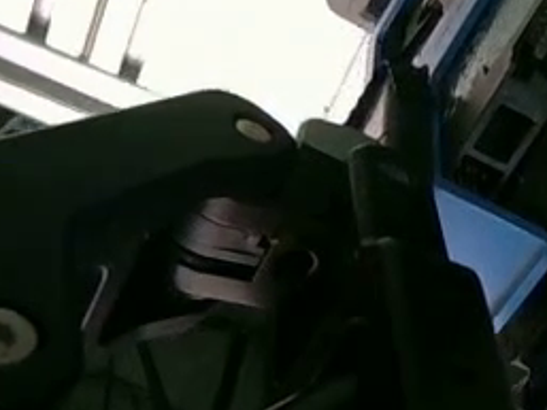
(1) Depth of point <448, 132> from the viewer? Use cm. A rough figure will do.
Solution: 13 centimetres
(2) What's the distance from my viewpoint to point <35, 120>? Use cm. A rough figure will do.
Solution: 40 centimetres
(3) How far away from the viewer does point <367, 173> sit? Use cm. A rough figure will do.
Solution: 11 centimetres
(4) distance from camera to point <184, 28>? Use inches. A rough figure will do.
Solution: 14 inches
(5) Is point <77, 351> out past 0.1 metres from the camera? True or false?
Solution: false
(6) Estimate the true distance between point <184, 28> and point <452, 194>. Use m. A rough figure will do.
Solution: 0.26 metres
